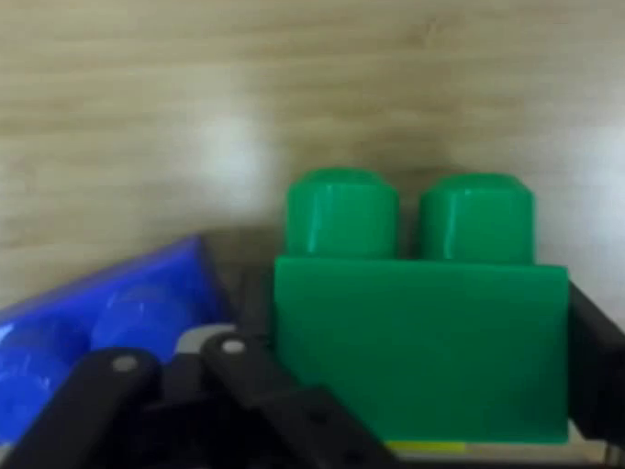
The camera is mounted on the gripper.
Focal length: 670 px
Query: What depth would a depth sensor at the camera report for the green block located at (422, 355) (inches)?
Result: 5.6 in
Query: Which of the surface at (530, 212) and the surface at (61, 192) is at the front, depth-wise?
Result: the surface at (530, 212)
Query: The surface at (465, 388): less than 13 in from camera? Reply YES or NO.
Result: YES
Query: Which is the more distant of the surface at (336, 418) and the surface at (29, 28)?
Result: the surface at (29, 28)
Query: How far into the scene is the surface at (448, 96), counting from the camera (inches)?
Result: 7.0 in
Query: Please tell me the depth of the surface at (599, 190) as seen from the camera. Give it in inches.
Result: 7.3 in
